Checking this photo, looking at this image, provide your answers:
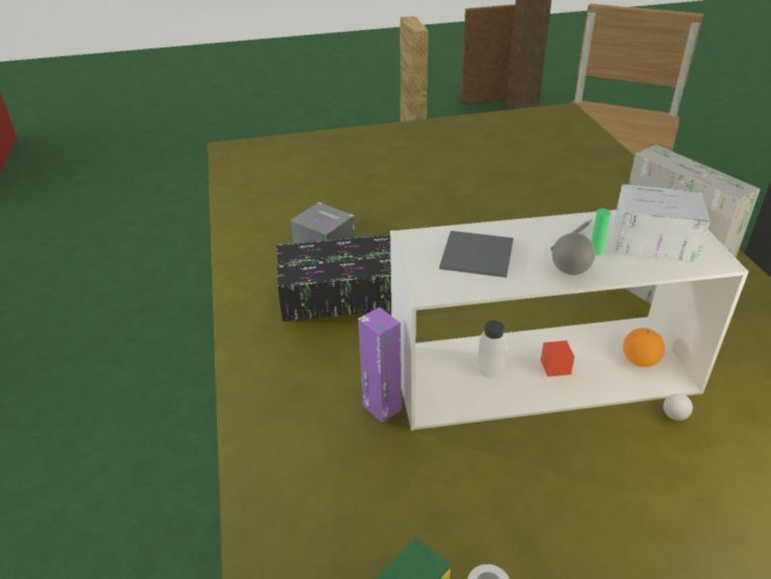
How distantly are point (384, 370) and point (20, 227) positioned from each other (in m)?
2.67

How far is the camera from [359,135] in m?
1.84

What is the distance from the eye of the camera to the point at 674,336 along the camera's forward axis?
1.14m

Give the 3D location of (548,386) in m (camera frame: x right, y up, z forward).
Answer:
(0.258, -0.153, 1.090)

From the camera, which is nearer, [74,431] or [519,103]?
[74,431]

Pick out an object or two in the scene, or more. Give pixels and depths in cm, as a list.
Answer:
- box [322,225]: 135.9 cm

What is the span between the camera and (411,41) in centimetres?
283.5

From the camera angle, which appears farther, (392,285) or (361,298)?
(361,298)

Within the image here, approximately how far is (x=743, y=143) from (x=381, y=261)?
3086mm

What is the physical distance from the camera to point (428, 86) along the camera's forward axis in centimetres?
429.5

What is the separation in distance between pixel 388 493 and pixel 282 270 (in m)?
0.46

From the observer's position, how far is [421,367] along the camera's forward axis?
1.13 meters

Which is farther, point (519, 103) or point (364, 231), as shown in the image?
point (519, 103)

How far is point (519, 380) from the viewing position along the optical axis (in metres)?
1.10

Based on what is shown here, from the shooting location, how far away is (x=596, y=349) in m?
1.16

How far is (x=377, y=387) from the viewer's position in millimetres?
1006

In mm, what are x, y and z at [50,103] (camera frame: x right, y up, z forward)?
(-2032, 1125, 4187)

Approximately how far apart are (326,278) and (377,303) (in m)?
0.10
